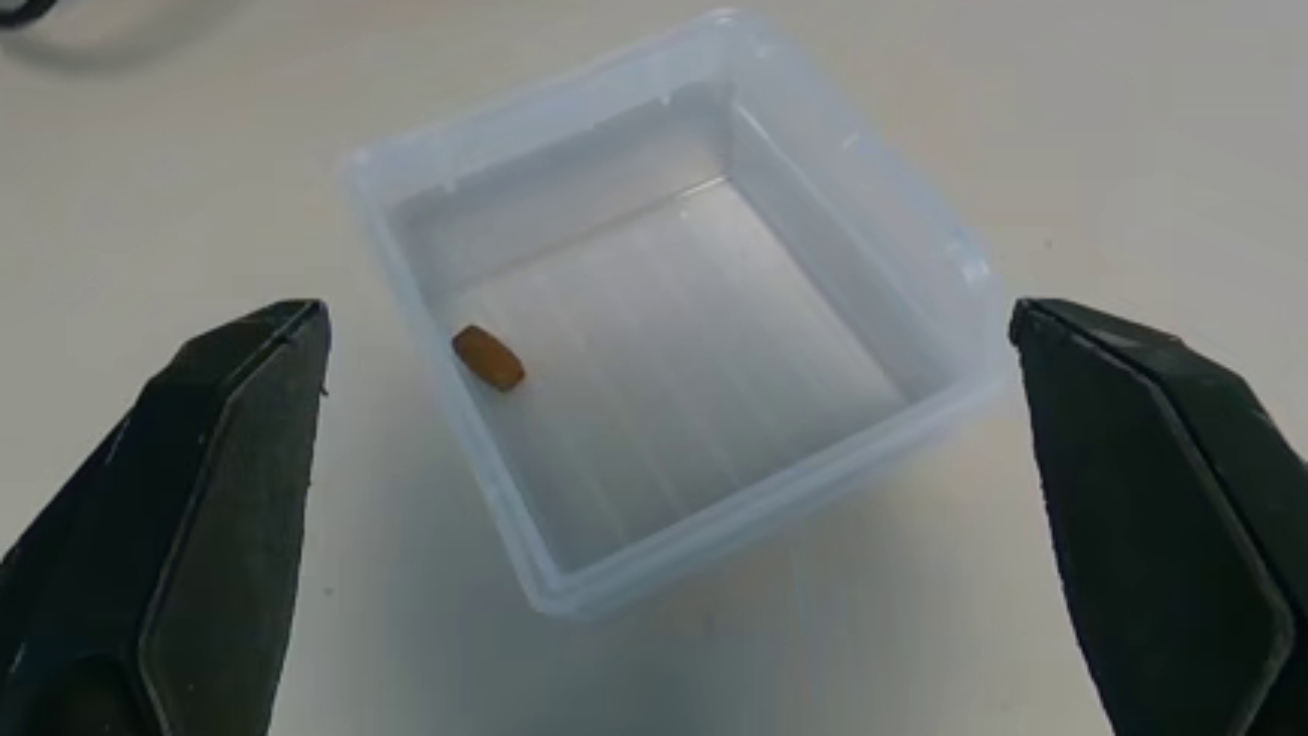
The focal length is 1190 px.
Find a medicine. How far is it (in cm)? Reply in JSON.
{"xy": [495, 354], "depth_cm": 29.5}
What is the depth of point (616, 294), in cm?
31.3
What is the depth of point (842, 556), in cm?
25.7
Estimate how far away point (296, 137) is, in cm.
36.4
